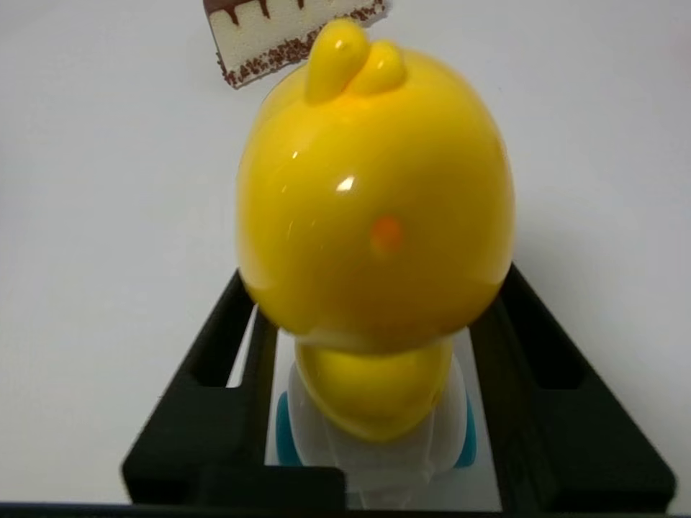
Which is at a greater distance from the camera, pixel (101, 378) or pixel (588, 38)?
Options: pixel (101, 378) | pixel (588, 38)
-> pixel (588, 38)
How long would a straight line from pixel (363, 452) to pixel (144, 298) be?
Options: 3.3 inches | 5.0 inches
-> 5.0 inches
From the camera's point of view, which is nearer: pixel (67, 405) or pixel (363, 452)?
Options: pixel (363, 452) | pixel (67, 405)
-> pixel (363, 452)
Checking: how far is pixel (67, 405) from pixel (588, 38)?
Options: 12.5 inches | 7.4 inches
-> 12.5 inches
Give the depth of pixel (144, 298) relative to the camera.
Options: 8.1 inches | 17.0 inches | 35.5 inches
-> 8.1 inches
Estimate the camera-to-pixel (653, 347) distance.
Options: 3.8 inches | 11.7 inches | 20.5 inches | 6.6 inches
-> 6.6 inches
